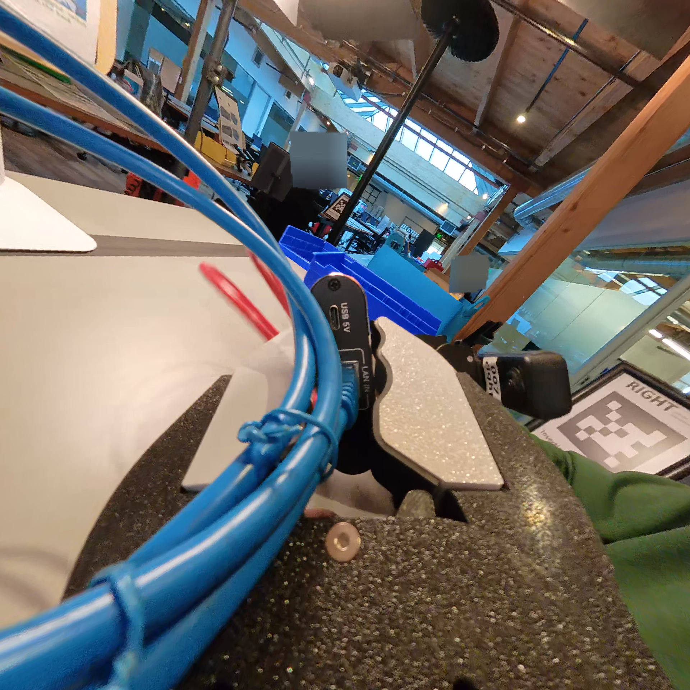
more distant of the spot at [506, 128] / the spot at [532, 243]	spot at [506, 128]
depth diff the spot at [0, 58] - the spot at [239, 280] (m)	0.681
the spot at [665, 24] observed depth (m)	1.343
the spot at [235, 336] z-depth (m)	0.357
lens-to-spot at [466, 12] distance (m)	1.161
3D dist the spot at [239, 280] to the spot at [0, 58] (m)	1.749
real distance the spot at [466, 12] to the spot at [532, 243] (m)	1.046
